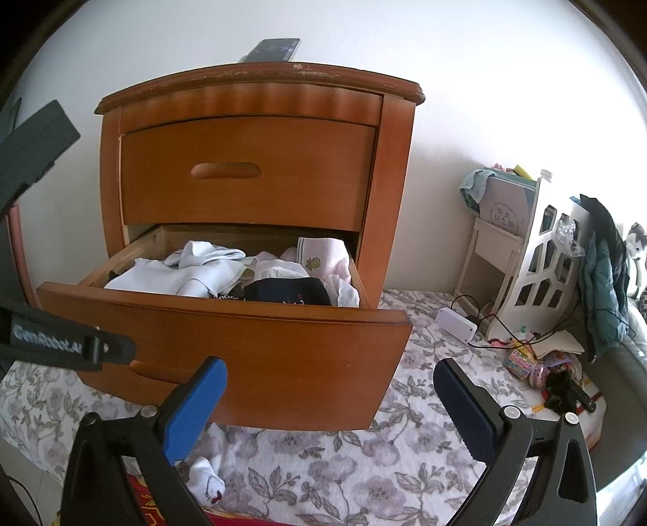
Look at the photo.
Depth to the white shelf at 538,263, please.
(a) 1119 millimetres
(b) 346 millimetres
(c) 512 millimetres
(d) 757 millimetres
(c) 512 millimetres
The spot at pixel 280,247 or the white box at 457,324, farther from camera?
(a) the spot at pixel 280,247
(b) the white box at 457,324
(b) the white box at 457,324
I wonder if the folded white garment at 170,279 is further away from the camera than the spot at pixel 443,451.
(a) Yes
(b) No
(b) No
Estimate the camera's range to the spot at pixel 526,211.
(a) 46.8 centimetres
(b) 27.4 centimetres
(a) 46.8 centimetres
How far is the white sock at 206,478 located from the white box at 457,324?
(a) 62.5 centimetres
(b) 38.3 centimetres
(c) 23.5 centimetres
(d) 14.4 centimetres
(a) 62.5 centimetres
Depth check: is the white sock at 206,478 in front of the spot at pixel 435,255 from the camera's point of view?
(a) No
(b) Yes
(b) Yes
